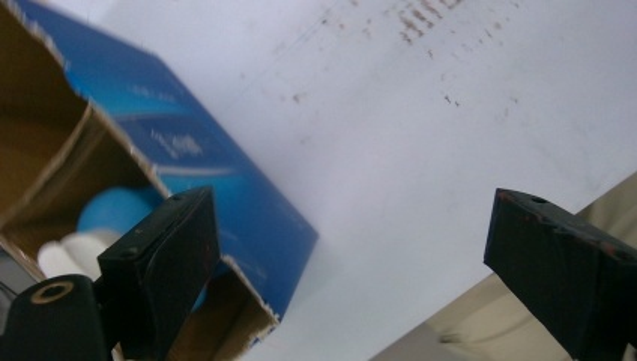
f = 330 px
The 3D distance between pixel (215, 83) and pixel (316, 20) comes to 12 centimeters.
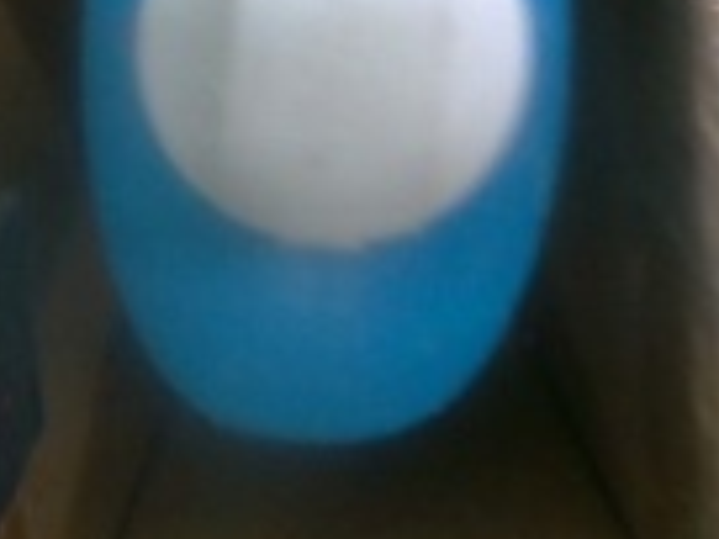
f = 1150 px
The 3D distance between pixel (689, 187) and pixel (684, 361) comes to 2 centimeters.
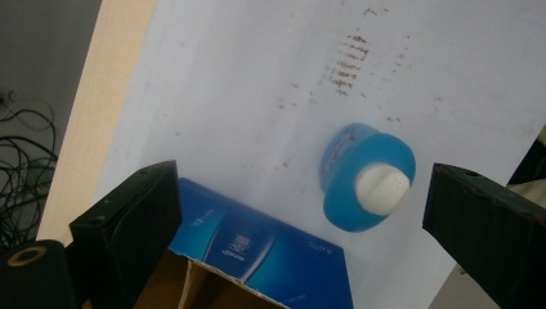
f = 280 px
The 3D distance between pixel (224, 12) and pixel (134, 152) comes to 24 centimeters.
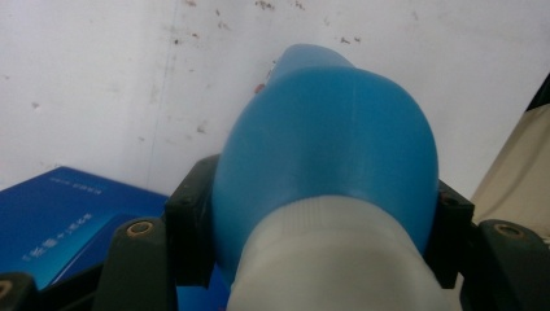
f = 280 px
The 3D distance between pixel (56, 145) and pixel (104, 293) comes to 26 centimeters.
